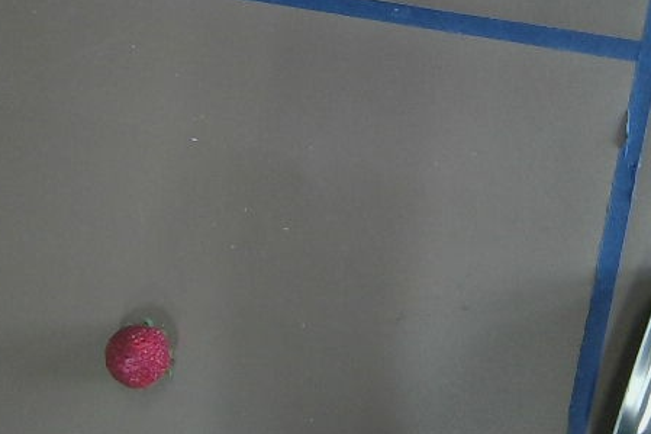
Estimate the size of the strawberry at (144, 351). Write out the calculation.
Physical size ≈ 3.0 cm
Edges: (109, 369), (166, 341)
Apparent size = √((166 - 109)² + (369 - 341)²) = 64 px
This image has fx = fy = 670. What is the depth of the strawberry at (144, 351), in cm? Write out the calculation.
Distance from the camera = focal length × physical size / apparent size = 670 × 3.0 / 64 = 31.4 cm
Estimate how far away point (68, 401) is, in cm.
35.8
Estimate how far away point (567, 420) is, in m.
0.325
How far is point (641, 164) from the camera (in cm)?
32.0
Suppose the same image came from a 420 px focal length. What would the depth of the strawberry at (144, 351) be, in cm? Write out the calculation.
Distance from the camera = focal length × physical size / apparent size = 420 × 3.0 / 64 = 19.7 cm
